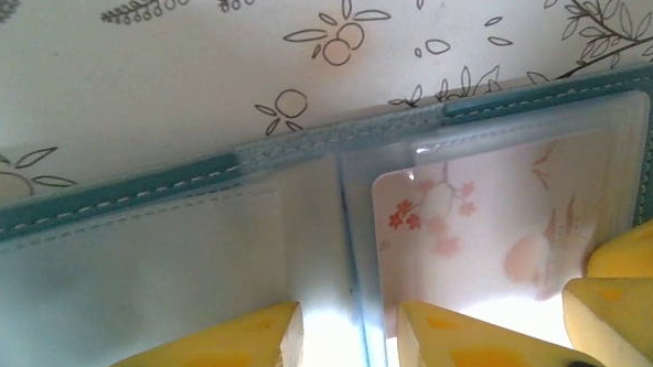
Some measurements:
**Question:** side-to-side offset of the pale pink credit card at <494, 217> from fingertips
[m] Tell me briefly.
**Answer:** Maybe 0.032 metres to the right.

**Question:** How deep is the pale pink credit card at <494, 217> relative to the fingertips, in the gripper's pointing direction in m? Tell me briefly.
**Answer:** 0.011 metres.

**Question:** Vertically, in the gripper's view, how far is the pale pink credit card at <494, 217> from the jaws' center line in m? Tell me briefly.
**Answer:** Estimate: 0.019 metres up.

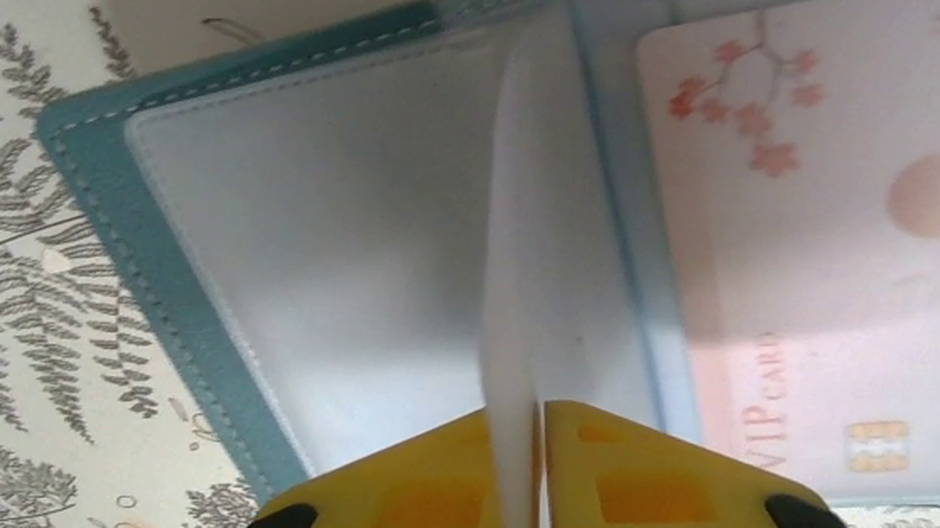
**Question:** side-to-side offset of the credit card at <858, 221> from fingertips
[m] Tell me briefly.
**Answer:** Maybe 0.044 metres to the right.

**Question:** How deep is the credit card at <858, 221> relative to the fingertips, in the gripper's pointing direction in m? Tell me briefly.
**Answer:** 0.010 metres.

**Question:** Vertically, in the gripper's view, how far is the credit card at <858, 221> from the jaws' center line in m? Tell me briefly.
**Answer:** Estimate: 0.028 metres up.

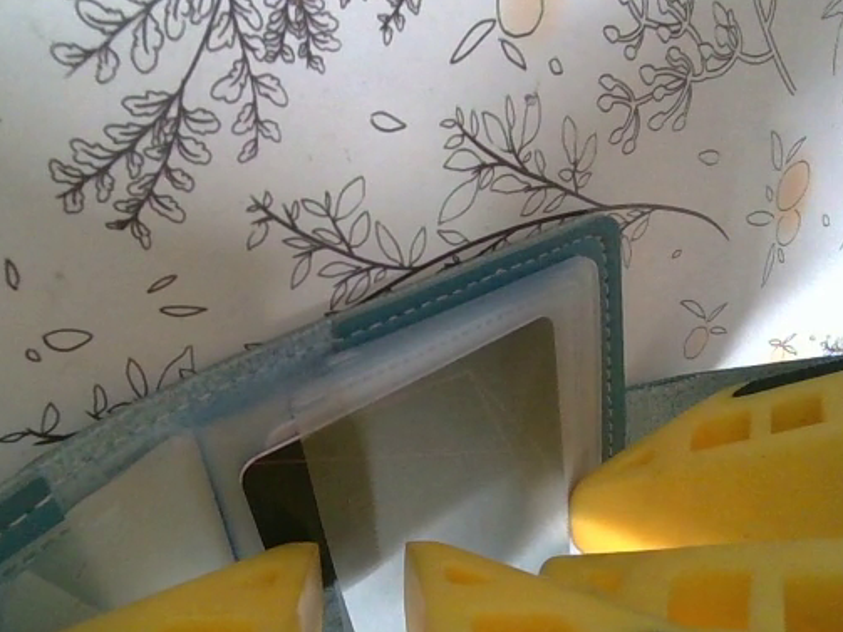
**Question:** side-to-side offset of the open card holder at <480, 305> from fingertips
[m] Tell me briefly.
**Answer:** Maybe 0.019 metres to the right.

**Question:** How deep is the open card holder at <480, 305> relative to the fingertips, in the gripper's pointing direction in m? Tell me briefly.
**Answer:** 0.026 metres.

**Question:** Vertically, in the gripper's view, how far is the open card holder at <480, 305> from the jaws' center line in m? Tell me briefly.
**Answer:** Estimate: 0.030 metres up.

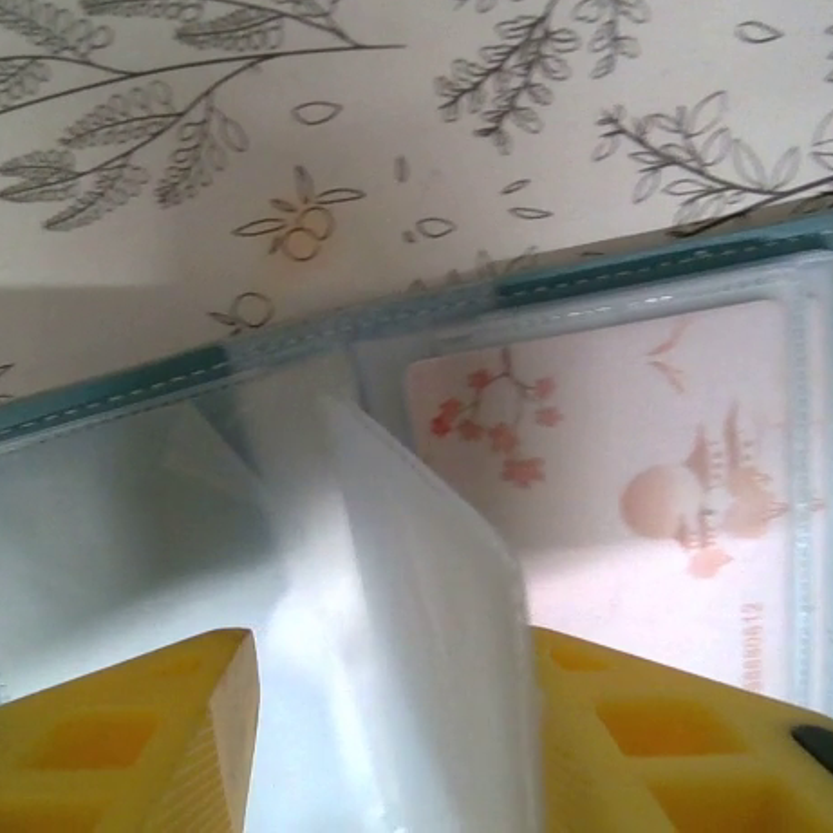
**Question:** side-to-side offset of the pink blossom-printed credit card at <629, 472> from fingertips
[m] Tell me briefly.
**Answer:** Maybe 0.040 metres to the right.

**Question:** How deep is the pink blossom-printed credit card at <629, 472> relative to the fingertips, in the gripper's pointing direction in m? Tell me briefly.
**Answer:** 0.026 metres.

**Question:** Vertically, in the gripper's view, how far is the pink blossom-printed credit card at <629, 472> from the jaws' center line in m? Tell me briefly.
**Answer:** Estimate: 0.013 metres up.

